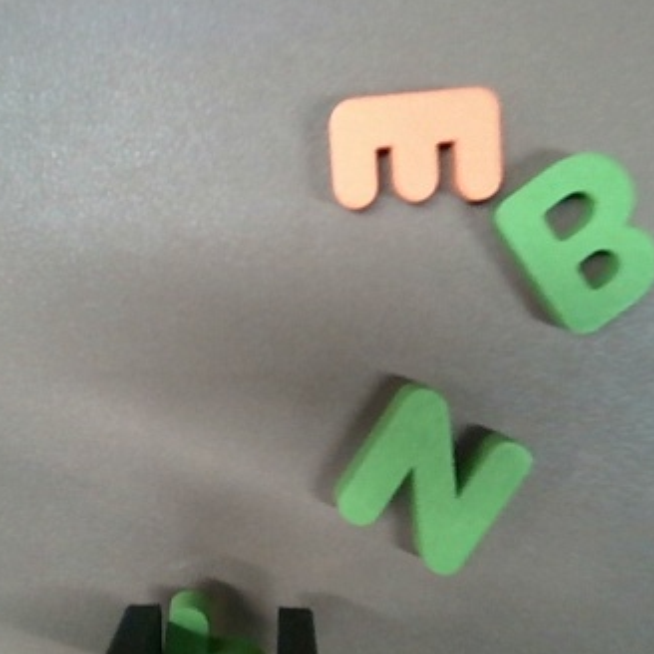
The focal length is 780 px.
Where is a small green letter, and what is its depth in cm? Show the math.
Location: (581, 304)
Opposite edges: (544, 172), (627, 308)
Size in the image = √((627 − 544)² + (308 − 172)²) = 159 px
Real size ≈ 3.1 cm
Depth = focal length × real size / size in the image = 780 × 3.1 / 159 = 15.2 cm
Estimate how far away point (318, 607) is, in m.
0.168
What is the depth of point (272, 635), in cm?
17.0
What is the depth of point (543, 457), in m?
0.162
